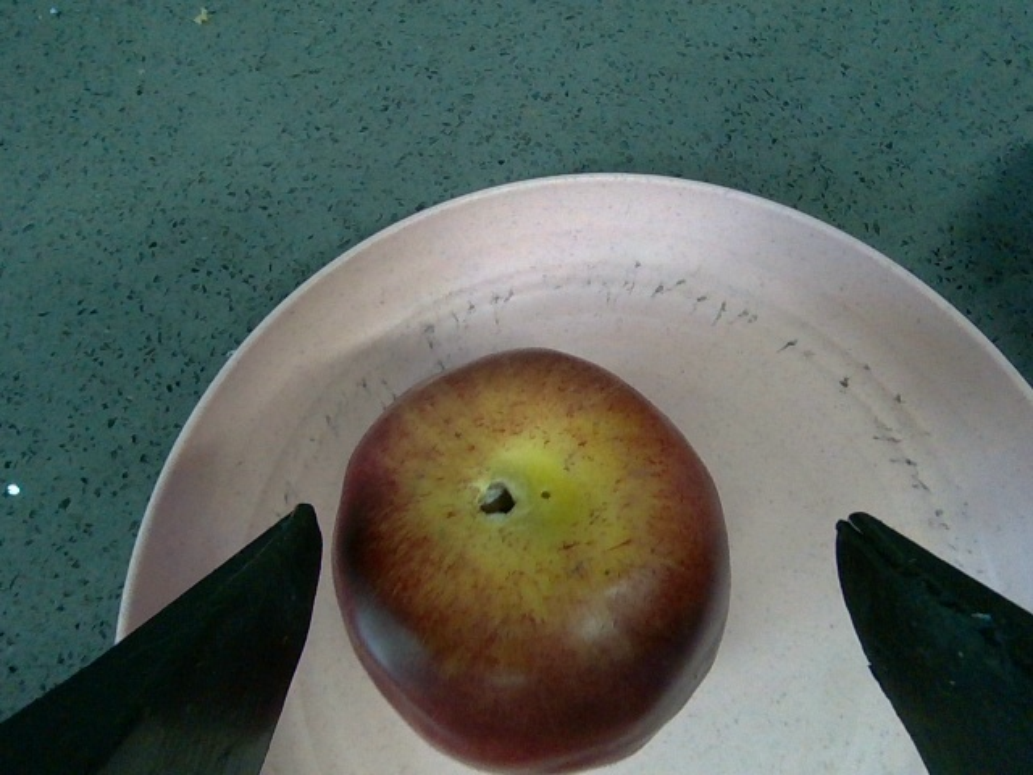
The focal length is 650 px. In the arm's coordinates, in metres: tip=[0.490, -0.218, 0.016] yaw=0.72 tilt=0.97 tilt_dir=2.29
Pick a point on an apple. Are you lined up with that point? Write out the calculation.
Apple: at (533, 540)
Spot straight below the gripper: (572, 532)
Gap right in the picture ≈ -0.006 m
Gap up in the picture ≈ -0.002 m
Picture right, in the arm's axes = (cos(yaw), sin(yaw)) = (cos(0.72), sin(0.72)) = (0.752, 0.659)
Picture up, in the arm's axes = (-sin(yaw), cos(yaw)) = (-0.659, 0.752)
Move = gap right × picture right + gap up × picture up = -0.006 × (0.752, 0.659) + (-0.002) × (-0.659, 0.752) = (-0.003, -0.005) m
Target = tip + move = (0.490, -0.218) + (-0.003, -0.005) = (0.487, -0.223) m
Length of the move = √((-0.003)² + (-0.005)²) = 0.006 m
Lined up (within 0.02 m)? 0.006 < 0.02, so yes
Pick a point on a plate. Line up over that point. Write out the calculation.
Plate: at (830, 388)
Spot straight below the gripper: (572, 532)
Gap right in the picture ≈ 0.080 m
Gap up in the picture ≈ 0.056 m
Picture right, in the arm's axes = (cos(yaw), sin(yaw)) = (cos(0.72), sin(0.72)) = (0.752, 0.659)
Picture up, in the arm's axes = (-sin(yaw), cos(yaw)) = (-0.659, 0.752)
Move = gap right × picture right + gap up × picture up = 0.080 × (0.752, 0.659) + 0.056 × (-0.659, 0.752) = (0.023, 0.095) m
Target = tip + move = (0.490, -0.218) + (0.023, 0.095) = (0.513, -0.123) m
Length of the move = √(0.023² + 0.095²) = 0.098 m
Lined up before the move (within 0.02 m)? 0.098 ≥ 0.02, so no
